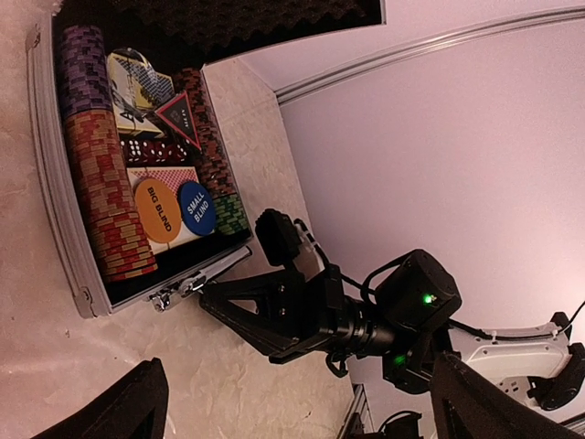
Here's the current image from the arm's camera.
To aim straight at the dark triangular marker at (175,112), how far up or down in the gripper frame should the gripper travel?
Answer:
up: 5.8 cm
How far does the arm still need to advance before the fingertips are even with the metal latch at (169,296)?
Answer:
about 10.3 cm
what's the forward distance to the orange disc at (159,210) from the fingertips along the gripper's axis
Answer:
about 13.7 cm
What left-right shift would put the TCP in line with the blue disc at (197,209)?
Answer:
left: 7.8 cm
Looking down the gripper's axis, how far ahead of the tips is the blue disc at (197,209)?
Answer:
about 17.2 cm
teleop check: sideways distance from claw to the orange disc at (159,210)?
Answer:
left: 9.7 cm
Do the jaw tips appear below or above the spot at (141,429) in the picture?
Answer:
above
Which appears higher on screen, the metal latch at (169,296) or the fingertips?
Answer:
the metal latch at (169,296)
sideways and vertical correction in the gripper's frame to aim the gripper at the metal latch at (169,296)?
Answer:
left: 8.7 cm and down: 5.3 cm
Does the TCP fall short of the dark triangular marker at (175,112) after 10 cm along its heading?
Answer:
yes
